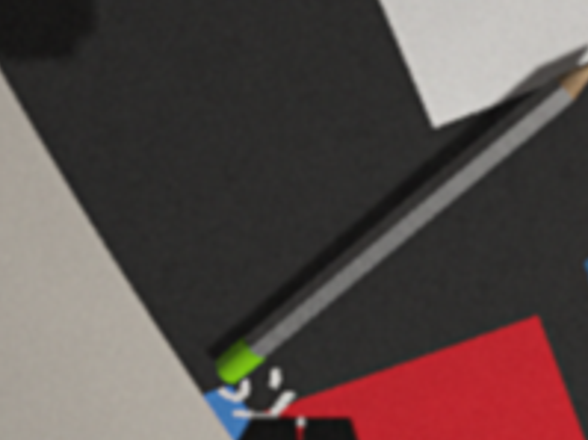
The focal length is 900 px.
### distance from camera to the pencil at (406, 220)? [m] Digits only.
0.223

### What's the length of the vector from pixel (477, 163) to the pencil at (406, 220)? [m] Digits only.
0.023

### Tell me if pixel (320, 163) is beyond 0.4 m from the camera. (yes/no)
No.

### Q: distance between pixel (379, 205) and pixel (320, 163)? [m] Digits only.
0.019

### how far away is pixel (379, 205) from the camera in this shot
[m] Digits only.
0.230

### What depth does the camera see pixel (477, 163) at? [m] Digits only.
0.215

